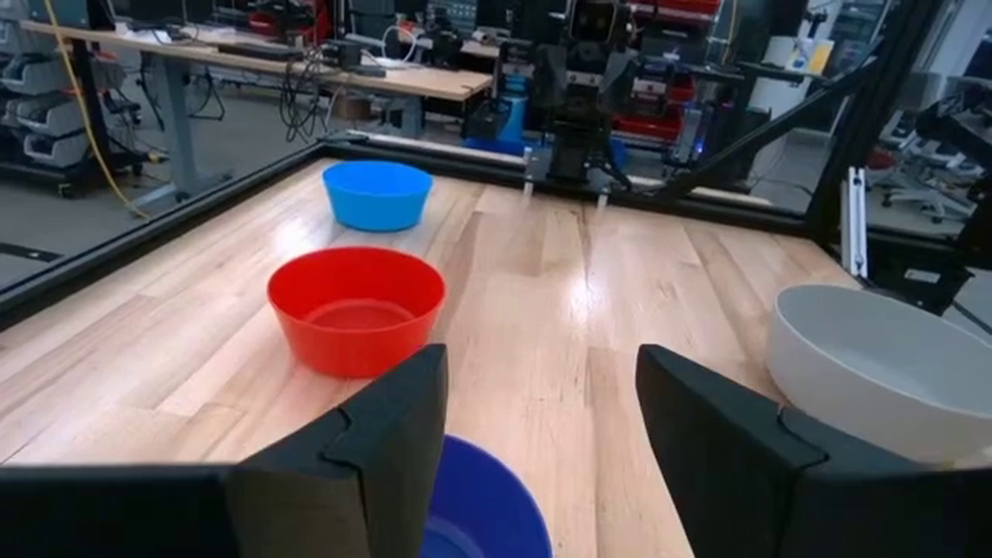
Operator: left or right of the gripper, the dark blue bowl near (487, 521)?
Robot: left
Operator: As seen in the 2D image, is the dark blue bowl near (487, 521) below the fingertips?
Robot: yes
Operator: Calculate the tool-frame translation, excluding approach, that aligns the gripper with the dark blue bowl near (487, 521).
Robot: left: 1.7 cm; down: 13.1 cm
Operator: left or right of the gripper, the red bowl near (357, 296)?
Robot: left
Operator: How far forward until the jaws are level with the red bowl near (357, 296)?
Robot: 27.9 cm
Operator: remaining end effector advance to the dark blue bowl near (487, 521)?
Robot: 8.7 cm
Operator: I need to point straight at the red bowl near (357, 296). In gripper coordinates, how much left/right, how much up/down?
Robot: left: 12.6 cm; down: 9.3 cm
